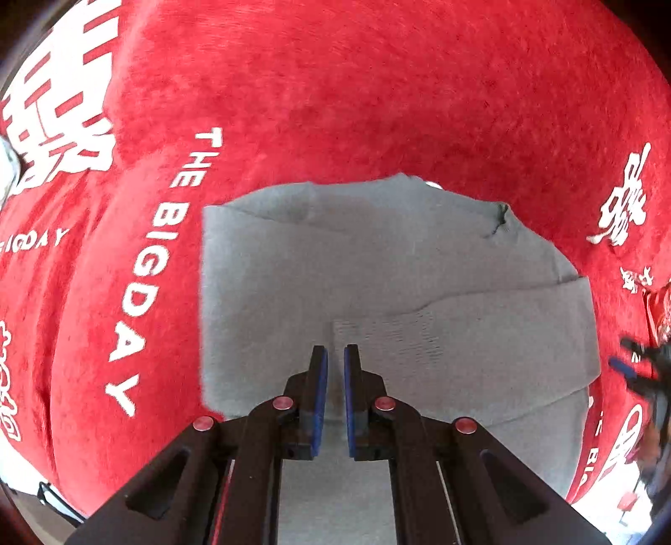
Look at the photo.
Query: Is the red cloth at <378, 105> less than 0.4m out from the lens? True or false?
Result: true
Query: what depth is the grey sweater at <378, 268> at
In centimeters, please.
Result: 20.4cm
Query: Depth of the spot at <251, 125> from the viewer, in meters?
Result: 0.216m
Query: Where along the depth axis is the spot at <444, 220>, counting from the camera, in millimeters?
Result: 239mm
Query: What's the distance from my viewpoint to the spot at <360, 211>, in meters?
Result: 0.221m
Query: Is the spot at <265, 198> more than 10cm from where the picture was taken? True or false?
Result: true
